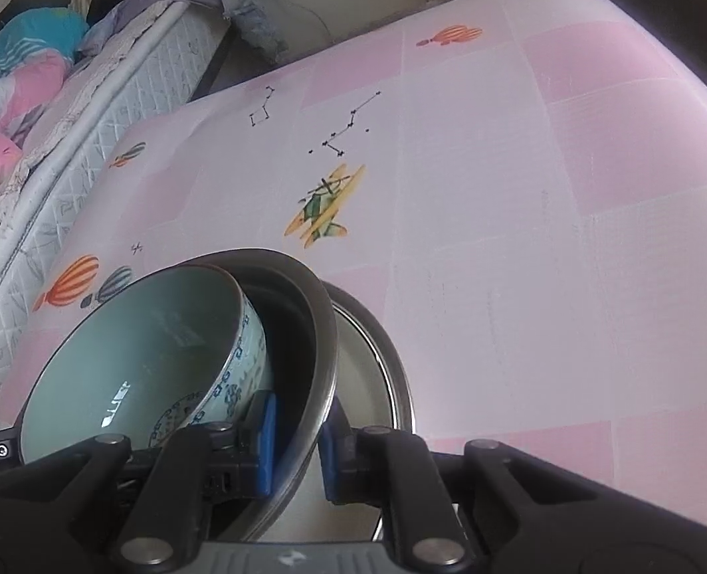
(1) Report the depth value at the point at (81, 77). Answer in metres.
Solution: Maybe 1.067 metres.
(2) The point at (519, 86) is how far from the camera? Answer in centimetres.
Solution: The point at (519, 86) sits about 31.3 centimetres away.
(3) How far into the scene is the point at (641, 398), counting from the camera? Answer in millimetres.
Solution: The point at (641, 398) sits about 168 millimetres away.
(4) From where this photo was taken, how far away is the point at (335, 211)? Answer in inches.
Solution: Depth: 12.5 inches.
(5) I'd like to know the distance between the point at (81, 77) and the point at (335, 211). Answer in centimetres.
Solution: It comes to 112.7 centimetres.
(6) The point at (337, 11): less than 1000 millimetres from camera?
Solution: No
